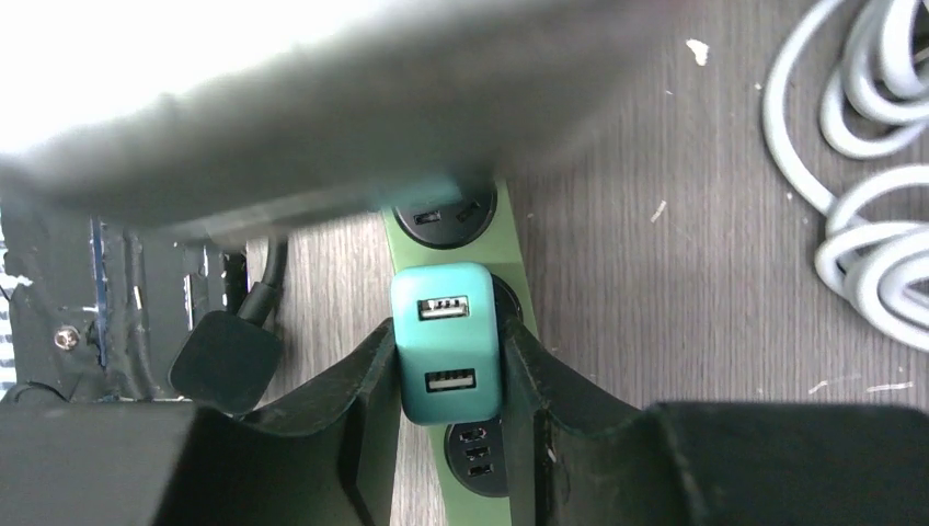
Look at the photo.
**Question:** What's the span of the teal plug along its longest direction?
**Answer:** 3.9cm

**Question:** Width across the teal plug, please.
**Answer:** 2.4cm

